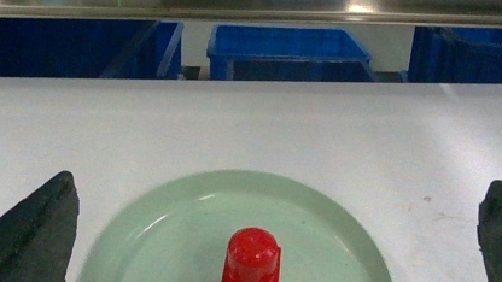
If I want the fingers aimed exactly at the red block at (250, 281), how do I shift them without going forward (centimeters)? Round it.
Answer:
left by 0cm, then down by 15cm
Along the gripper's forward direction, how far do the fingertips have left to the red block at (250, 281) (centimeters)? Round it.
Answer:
9cm
